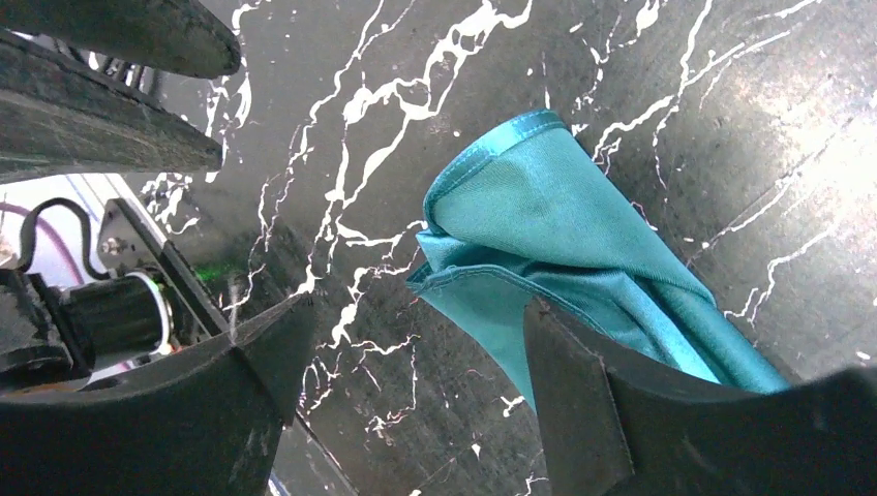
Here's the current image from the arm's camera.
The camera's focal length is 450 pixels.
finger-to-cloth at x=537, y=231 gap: 48 millimetres.
